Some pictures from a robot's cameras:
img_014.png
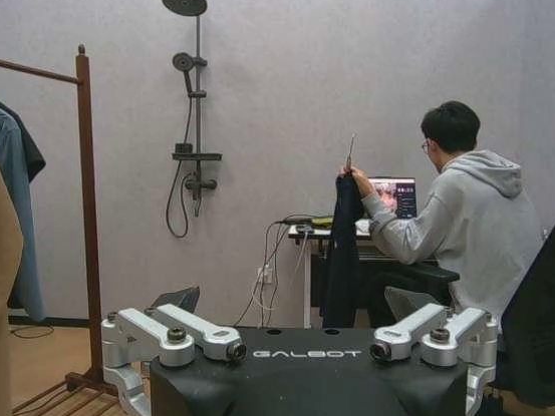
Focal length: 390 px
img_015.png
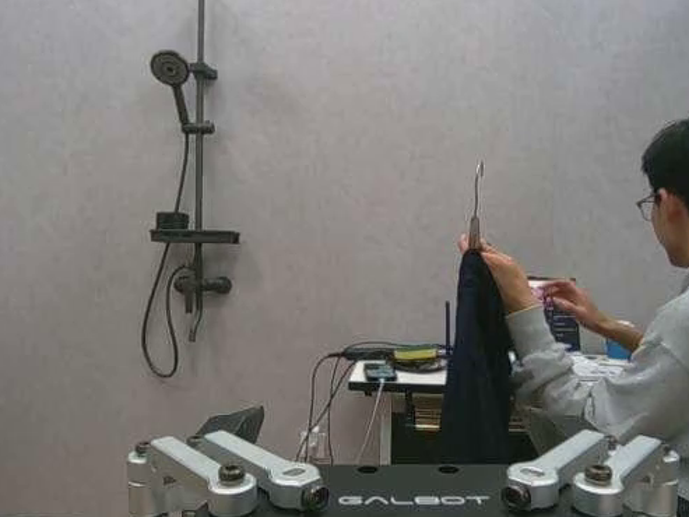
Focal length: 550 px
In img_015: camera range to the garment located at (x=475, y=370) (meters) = 0.81
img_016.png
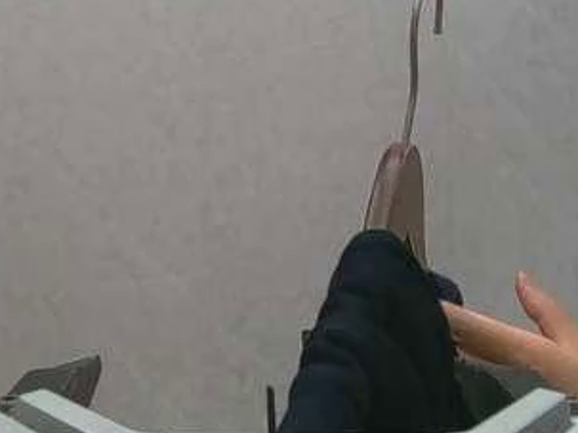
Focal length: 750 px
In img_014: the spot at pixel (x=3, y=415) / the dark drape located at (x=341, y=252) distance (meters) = 1.10
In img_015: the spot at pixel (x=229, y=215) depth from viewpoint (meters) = 1.92
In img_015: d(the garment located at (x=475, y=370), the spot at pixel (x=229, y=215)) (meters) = 1.29
